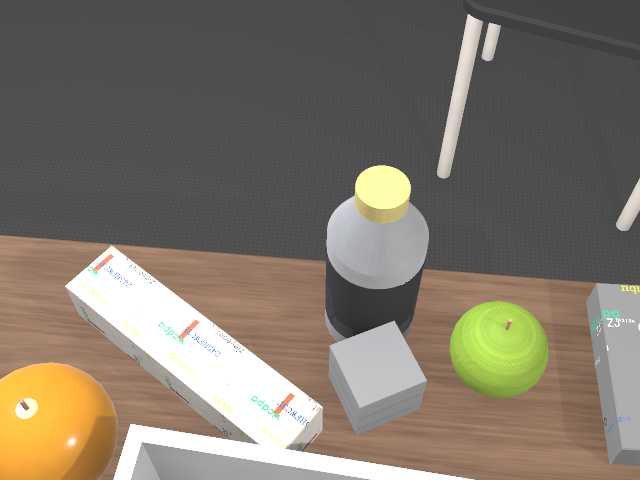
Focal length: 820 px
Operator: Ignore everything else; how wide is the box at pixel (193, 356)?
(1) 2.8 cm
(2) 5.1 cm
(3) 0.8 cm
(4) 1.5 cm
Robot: (2) 5.1 cm
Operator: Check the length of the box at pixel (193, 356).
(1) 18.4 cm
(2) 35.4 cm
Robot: (1) 18.4 cm
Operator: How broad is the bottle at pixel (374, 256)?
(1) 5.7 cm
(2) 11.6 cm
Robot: (1) 5.7 cm
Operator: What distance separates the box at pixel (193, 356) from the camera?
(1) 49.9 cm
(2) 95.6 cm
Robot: (1) 49.9 cm
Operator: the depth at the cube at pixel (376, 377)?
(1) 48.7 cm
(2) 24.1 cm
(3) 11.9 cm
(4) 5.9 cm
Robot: (1) 48.7 cm
